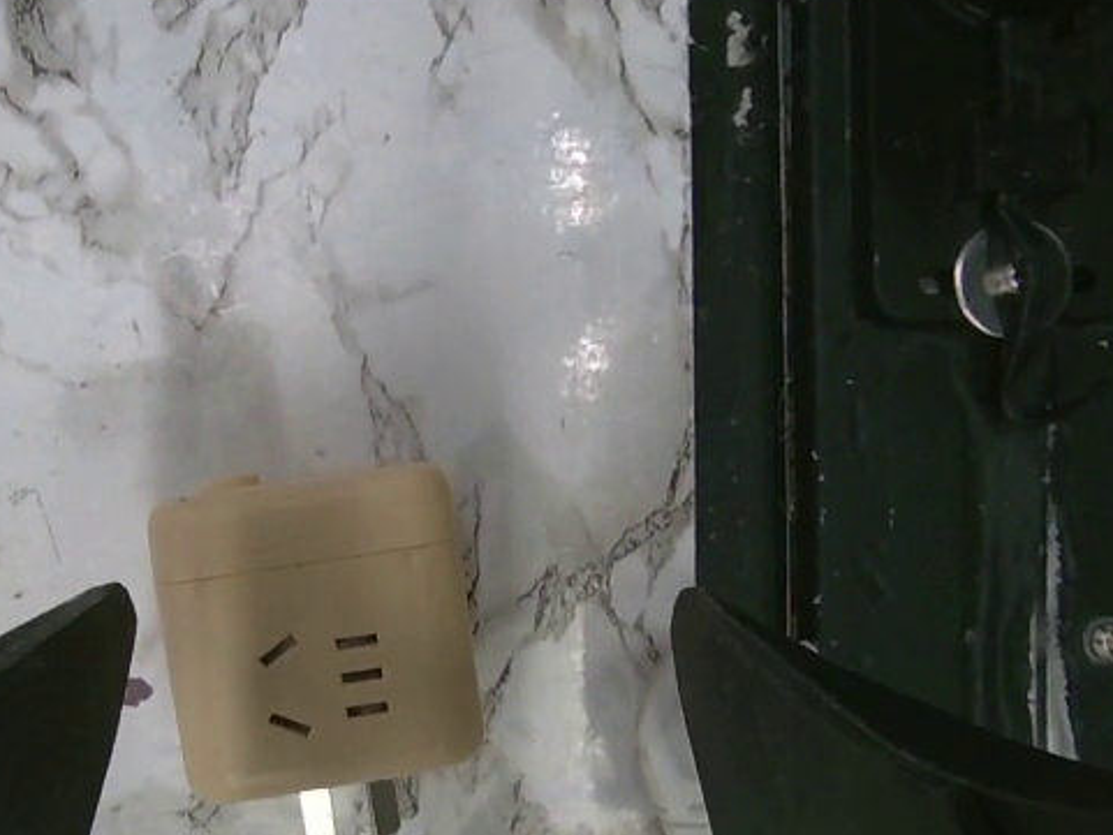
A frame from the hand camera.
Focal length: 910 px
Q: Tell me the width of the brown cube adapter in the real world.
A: 5.5 cm
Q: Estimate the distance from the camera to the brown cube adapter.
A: 16.3 cm
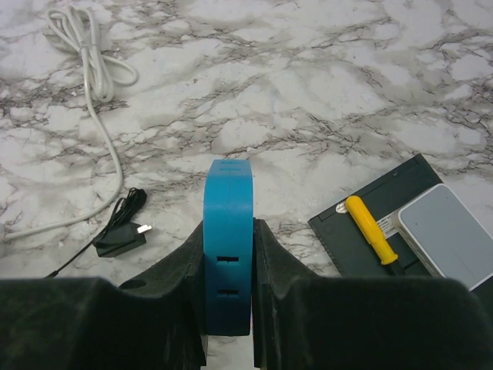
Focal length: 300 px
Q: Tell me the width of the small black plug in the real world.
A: 3.2 cm
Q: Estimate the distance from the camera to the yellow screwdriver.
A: 33.6 cm
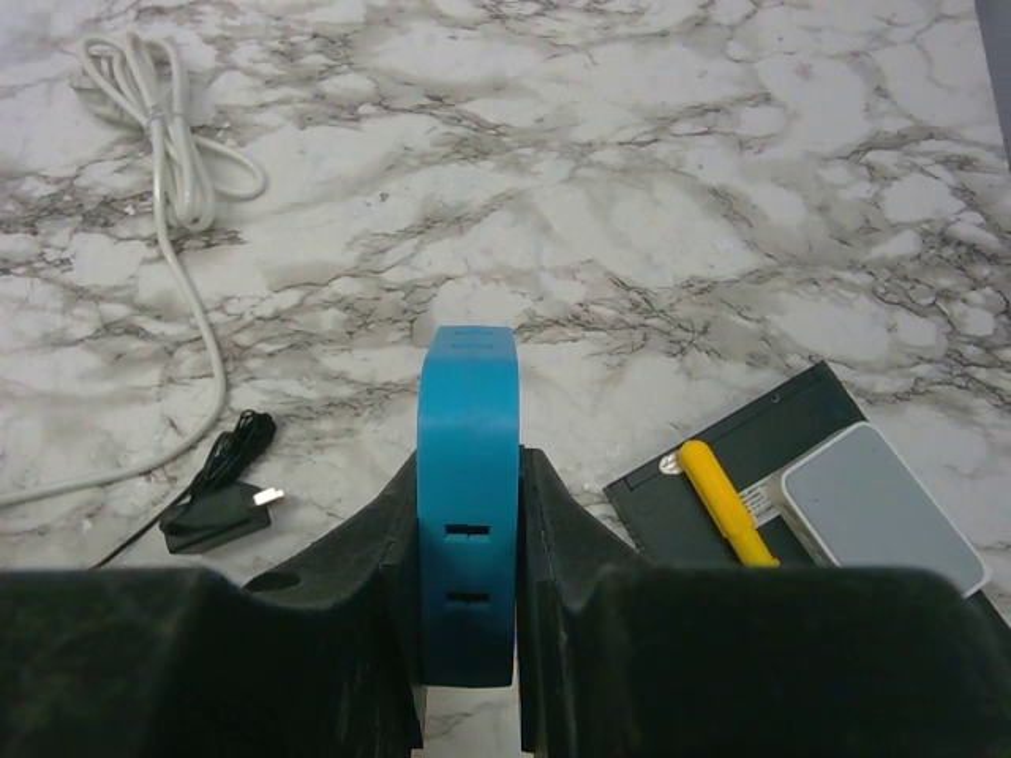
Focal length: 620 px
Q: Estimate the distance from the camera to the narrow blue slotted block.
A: 9.7 cm
